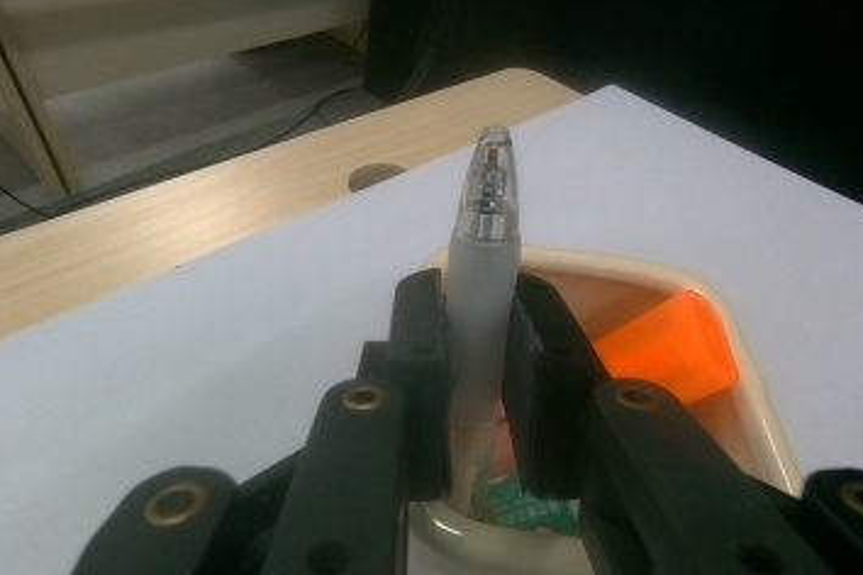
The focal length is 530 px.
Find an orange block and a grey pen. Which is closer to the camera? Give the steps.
Orange block: at (669, 349), depth ≈ 12.1 cm
Grey pen: at (486, 237), depth ≈ 8.8 cm
Depths: 8.8 < 12.1
Closer: grey pen
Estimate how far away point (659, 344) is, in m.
0.12
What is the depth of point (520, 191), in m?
0.35
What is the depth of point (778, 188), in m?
0.38
